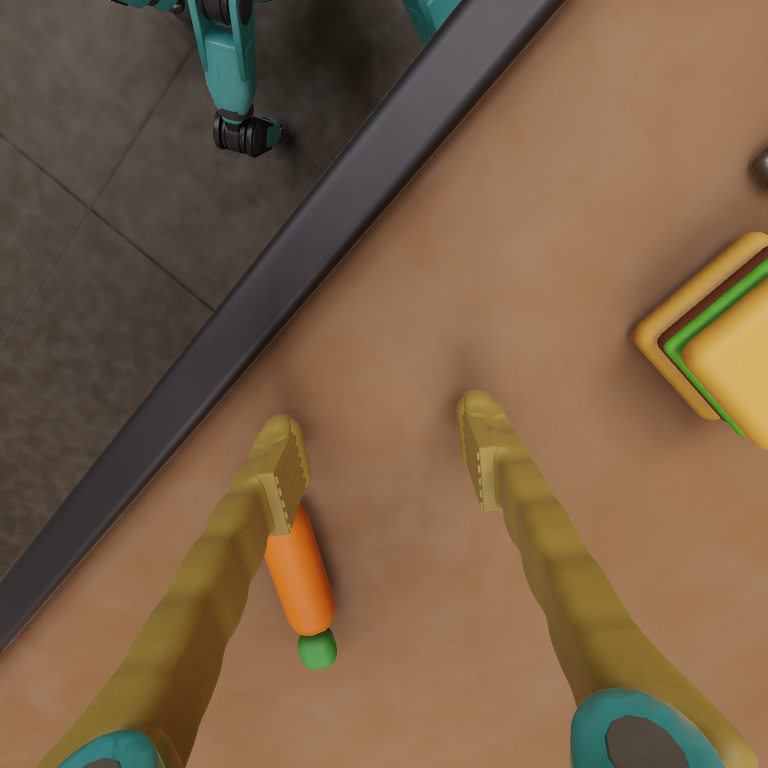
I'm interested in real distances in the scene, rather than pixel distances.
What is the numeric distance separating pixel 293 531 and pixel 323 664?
0.250ft

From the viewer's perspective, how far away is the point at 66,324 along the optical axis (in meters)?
1.013

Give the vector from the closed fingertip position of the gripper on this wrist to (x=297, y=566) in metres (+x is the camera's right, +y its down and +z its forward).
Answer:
(-0.038, 0.060, 0.019)

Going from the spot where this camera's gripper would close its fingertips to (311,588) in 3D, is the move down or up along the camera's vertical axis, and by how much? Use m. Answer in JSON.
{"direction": "down", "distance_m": 0.073}

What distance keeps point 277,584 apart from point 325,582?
2.3cm

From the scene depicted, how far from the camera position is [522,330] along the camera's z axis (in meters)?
0.179

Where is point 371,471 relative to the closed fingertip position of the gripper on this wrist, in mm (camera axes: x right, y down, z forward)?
(-5, 18, 28)

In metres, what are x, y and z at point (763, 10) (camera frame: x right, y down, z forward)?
(0.125, -0.123, 0.141)

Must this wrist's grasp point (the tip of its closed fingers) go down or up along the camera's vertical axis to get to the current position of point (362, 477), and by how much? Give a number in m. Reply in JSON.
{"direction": "down", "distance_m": 0.021}

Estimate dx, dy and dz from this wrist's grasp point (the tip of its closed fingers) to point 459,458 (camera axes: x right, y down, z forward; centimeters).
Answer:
(3.6, 1.2, 2.5)

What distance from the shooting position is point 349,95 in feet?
2.784

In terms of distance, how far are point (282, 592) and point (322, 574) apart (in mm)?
20

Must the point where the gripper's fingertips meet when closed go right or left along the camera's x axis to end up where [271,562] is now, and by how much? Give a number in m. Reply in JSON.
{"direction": "left", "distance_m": 0.050}

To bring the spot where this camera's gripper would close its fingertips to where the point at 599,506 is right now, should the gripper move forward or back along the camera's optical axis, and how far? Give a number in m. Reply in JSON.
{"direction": "forward", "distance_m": 0.034}

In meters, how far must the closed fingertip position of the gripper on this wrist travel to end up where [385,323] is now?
0.049

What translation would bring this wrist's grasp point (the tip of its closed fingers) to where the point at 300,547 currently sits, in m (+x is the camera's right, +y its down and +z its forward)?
(-0.037, 0.051, 0.018)

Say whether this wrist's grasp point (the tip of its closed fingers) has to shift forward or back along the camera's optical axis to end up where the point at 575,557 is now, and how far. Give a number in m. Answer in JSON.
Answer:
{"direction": "back", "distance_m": 0.084}

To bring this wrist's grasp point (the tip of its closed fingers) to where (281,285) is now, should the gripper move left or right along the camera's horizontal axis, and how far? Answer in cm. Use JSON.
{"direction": "left", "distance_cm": 3.7}

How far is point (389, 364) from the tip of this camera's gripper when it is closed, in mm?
33

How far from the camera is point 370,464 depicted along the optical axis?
0.661 feet
